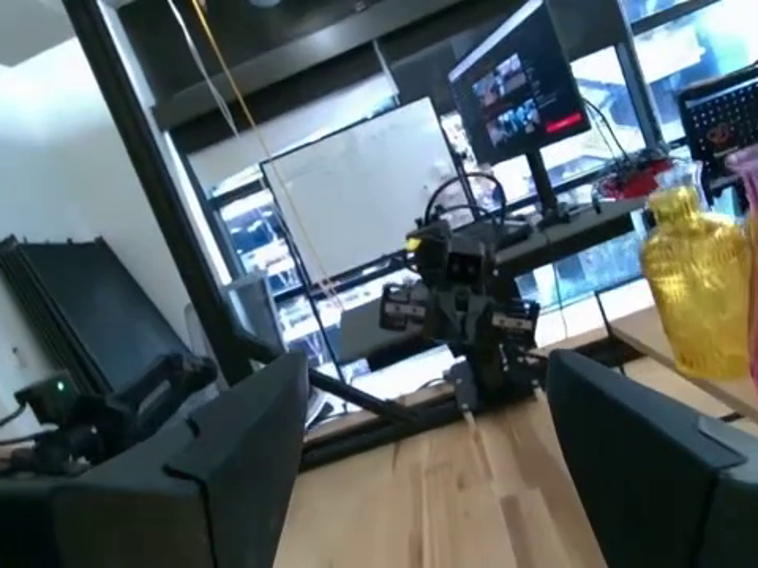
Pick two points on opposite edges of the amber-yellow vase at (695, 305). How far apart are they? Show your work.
True size ≈ 13.2 cm
Edge pixels: (695, 183), (695, 376)
Size in the image = 376 - 183 = 193 px
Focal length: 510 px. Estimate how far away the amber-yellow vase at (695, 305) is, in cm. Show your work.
Depth = focal length × true size / size in the image = 510 × 13.2 / 193 = 34.9 cm
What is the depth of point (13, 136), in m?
3.354
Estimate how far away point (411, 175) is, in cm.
348.2
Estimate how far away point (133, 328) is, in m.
3.378
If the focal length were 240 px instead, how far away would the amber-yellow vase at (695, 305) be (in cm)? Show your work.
Depth = focal length × true size / size in the image = 240 × 13.2 / 193 = 16.4 cm
